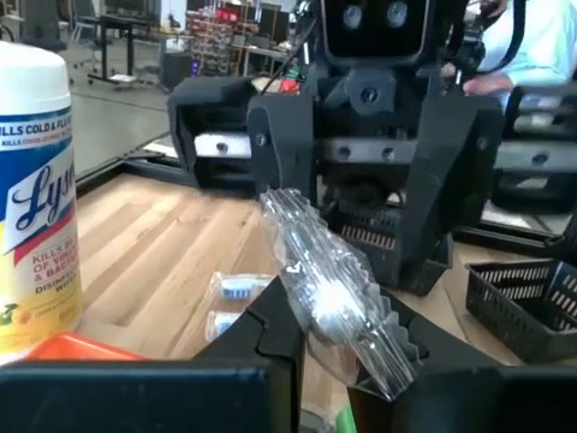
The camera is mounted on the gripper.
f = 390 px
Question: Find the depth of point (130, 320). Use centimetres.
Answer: Approximately 33.7 cm.

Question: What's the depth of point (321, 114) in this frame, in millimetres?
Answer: I'd estimate 181 mm.

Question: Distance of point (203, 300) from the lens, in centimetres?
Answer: I'd estimate 37.9 cm.

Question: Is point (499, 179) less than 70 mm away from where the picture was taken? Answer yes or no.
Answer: No

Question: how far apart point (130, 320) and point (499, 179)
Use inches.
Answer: Approximately 11.9 in.

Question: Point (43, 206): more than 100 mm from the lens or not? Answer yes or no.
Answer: Yes

